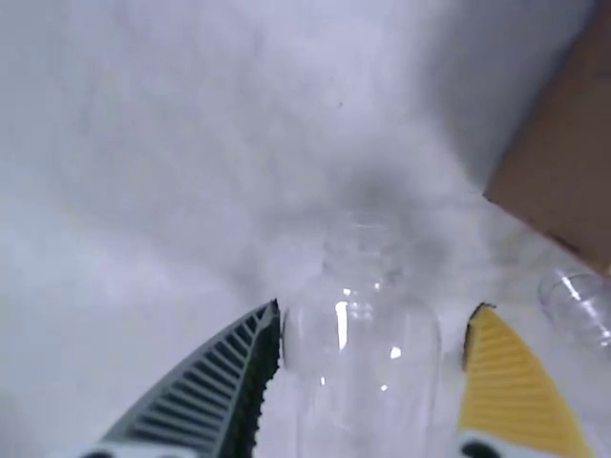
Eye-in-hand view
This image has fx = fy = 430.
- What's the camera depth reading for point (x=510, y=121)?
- 11.7 cm.
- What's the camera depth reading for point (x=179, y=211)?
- 12.2 cm.
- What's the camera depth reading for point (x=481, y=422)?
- 8.3 cm.
